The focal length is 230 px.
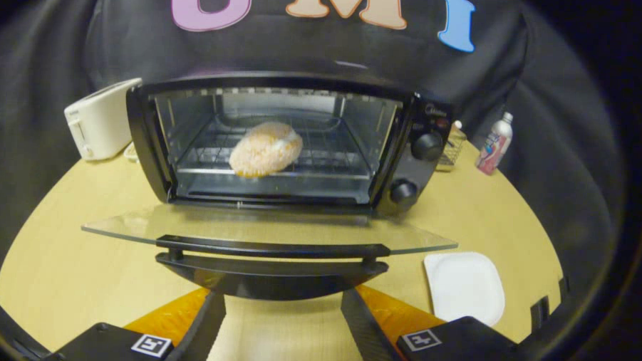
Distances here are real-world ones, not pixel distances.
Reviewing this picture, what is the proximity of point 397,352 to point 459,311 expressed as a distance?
0.726ft

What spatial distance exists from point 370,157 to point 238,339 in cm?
28.6

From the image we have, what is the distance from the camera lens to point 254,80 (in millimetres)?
188

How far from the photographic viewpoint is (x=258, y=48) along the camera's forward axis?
55.2 cm

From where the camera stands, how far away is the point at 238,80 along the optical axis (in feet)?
0.607

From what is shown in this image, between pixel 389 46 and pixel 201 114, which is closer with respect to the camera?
pixel 201 114

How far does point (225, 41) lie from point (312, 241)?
0.652m

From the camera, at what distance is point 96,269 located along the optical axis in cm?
16.7

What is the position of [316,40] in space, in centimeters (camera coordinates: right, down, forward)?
(0.7, -45.8, 55.2)

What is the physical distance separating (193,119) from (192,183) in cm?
11.4

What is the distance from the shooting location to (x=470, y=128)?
0.792 metres

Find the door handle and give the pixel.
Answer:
[273,249]

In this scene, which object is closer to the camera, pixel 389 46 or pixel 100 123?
pixel 100 123

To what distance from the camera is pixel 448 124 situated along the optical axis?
9.04 inches

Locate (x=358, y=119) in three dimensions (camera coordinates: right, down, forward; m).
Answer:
(0.064, -0.117, 0.375)

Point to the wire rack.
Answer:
[321,159]

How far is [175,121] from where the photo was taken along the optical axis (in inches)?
9.43

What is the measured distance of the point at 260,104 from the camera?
1.441 ft

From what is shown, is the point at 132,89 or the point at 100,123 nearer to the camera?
the point at 132,89

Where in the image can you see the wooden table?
(58, 266)
